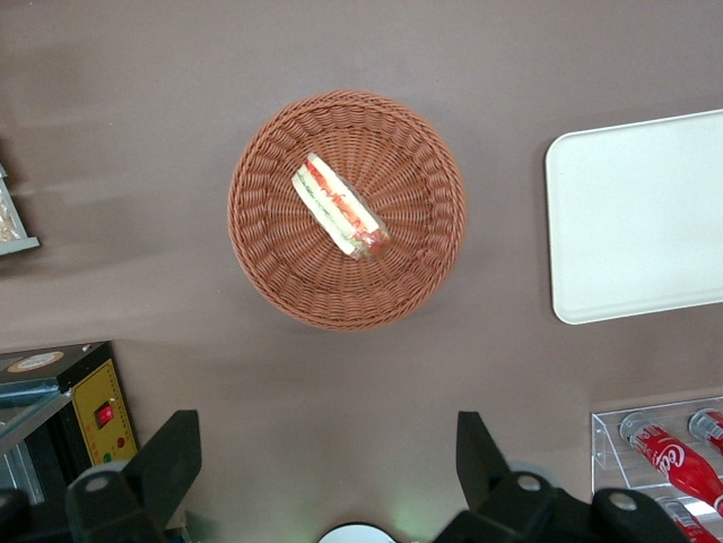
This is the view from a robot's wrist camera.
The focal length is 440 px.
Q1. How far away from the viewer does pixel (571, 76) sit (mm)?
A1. Pixel (571, 76) is at a depth of 556 millimetres.

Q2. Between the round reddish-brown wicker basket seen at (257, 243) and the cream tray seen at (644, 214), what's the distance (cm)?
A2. Measured point to point, the round reddish-brown wicker basket seen at (257, 243) and the cream tray seen at (644, 214) are 52.6 centimetres apart.

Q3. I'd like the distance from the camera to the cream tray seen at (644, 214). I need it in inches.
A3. From the lens, the cream tray seen at (644, 214) is about 23.6 inches away.

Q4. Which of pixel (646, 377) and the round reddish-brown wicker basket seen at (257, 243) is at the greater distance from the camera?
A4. Between pixel (646, 377) and the round reddish-brown wicker basket seen at (257, 243), the greater distance from the camera belongs to pixel (646, 377).

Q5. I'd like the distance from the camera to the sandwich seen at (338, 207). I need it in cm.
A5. In this image, the depth of the sandwich seen at (338, 207) is roughly 49.0 centimetres.

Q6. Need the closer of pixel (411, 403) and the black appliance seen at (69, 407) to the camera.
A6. For pixel (411, 403) versus the black appliance seen at (69, 407), closer to the camera is the black appliance seen at (69, 407).

